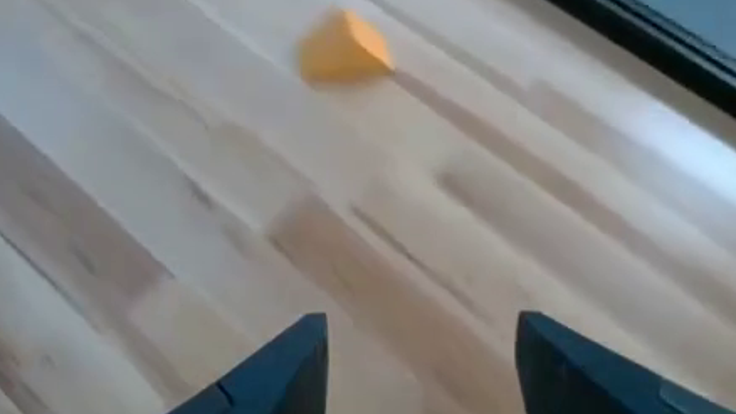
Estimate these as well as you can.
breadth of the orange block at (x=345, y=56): 5 centimeters
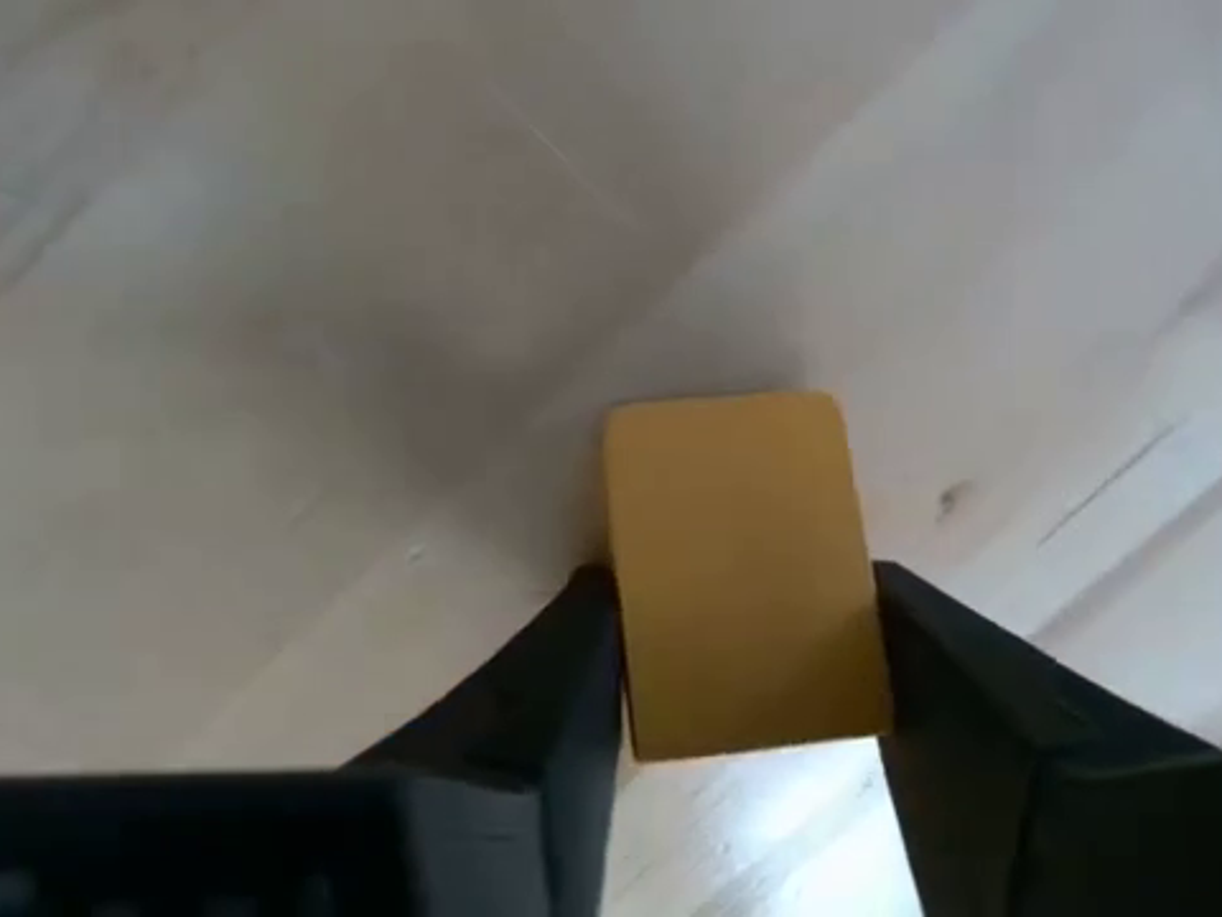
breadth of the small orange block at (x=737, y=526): 3 centimeters
